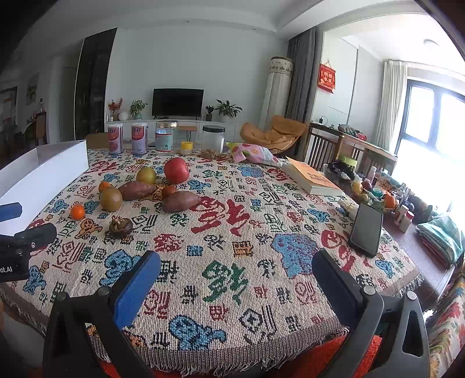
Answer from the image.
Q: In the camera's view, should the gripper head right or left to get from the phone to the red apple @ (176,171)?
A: left
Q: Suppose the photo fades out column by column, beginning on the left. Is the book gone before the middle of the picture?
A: no
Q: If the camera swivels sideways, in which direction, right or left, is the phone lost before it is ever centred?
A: left
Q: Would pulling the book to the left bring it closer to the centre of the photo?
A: yes
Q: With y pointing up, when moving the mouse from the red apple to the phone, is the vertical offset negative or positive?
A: negative
